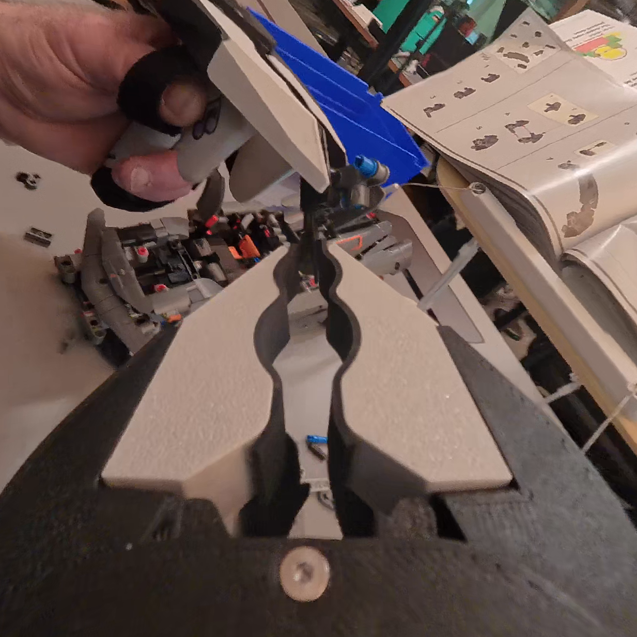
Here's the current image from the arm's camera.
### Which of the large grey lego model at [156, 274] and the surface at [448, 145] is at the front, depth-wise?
The large grey lego model at [156, 274]

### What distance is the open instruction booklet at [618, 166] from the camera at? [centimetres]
Around 32.8 centimeters

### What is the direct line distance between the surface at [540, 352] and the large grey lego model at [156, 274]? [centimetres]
Around 125.4 centimeters

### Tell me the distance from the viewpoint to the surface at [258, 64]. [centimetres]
Around 14.4 centimeters

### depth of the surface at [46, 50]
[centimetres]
Around 17.7 centimeters

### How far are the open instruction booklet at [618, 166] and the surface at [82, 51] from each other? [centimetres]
Around 37.7 centimeters

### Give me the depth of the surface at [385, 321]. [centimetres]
Around 9.7 centimeters

